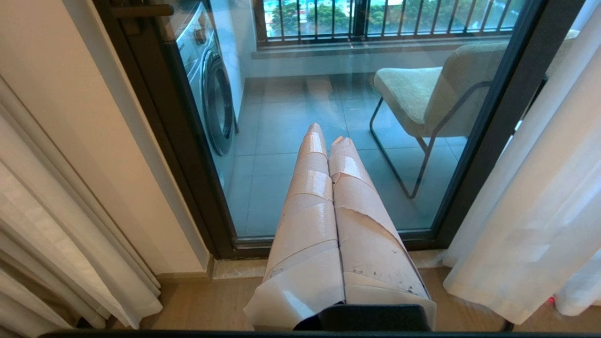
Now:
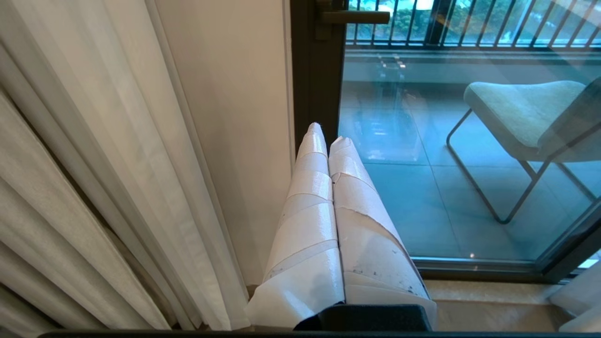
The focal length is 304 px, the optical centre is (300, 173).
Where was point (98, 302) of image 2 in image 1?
out of view
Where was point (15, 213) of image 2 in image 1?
out of view
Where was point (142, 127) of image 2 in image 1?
out of view
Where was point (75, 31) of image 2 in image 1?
out of view
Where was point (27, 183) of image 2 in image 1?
out of view
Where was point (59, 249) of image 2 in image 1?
out of view
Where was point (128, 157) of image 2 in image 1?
out of view
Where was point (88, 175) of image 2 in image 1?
out of view
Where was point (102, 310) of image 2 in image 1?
out of view
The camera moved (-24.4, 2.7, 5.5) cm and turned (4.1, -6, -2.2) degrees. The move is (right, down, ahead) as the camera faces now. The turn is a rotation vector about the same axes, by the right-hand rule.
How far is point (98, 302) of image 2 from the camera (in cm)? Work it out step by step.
Match in image 1: out of view, so can't triangulate
Estimated depth: about 75.7 cm
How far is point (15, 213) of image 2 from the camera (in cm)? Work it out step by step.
Match in image 1: out of view, so can't triangulate
Estimated depth: about 54.2 cm
